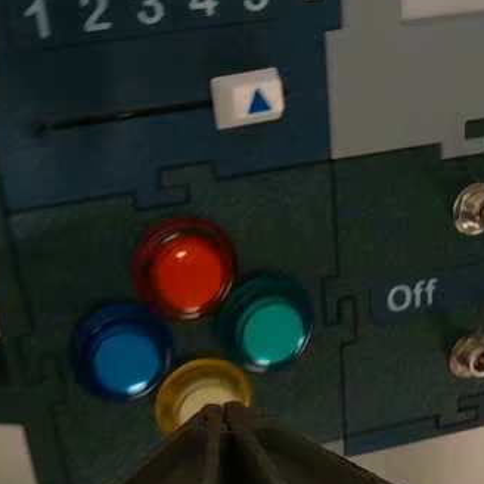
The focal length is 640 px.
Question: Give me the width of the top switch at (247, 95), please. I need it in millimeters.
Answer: 19 mm

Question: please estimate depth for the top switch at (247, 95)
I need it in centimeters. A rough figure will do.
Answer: 17 cm

